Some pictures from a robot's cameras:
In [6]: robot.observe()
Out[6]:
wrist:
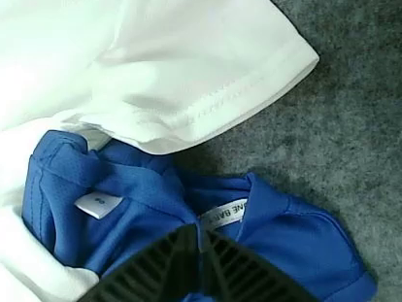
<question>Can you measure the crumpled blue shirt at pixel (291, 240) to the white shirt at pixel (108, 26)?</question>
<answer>About 135 millimeters.</answer>
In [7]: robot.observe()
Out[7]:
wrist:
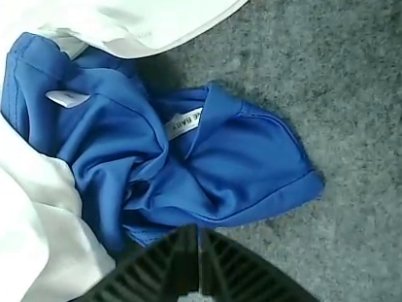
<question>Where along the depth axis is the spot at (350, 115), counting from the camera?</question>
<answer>About 235 millimeters.</answer>
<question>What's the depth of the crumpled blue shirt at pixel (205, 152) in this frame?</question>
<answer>About 242 millimeters.</answer>
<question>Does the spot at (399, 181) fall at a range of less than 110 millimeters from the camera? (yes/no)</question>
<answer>No.</answer>
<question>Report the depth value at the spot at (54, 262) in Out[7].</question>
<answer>About 211 millimeters.</answer>
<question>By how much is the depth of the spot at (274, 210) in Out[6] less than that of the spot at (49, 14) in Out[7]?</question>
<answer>38 millimeters.</answer>
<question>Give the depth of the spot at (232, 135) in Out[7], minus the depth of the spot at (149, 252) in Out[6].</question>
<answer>122 millimeters.</answer>
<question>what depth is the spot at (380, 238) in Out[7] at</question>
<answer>About 237 millimeters.</answer>
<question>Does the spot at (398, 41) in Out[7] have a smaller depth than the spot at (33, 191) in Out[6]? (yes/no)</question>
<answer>No.</answer>
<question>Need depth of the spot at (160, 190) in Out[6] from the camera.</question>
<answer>About 191 millimeters.</answer>
